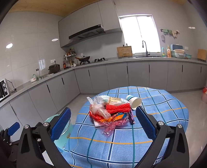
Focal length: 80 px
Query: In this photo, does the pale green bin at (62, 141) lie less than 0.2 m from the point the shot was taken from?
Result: No.
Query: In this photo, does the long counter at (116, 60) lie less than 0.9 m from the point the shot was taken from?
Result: No.
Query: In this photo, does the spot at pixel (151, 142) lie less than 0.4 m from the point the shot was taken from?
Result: Yes.
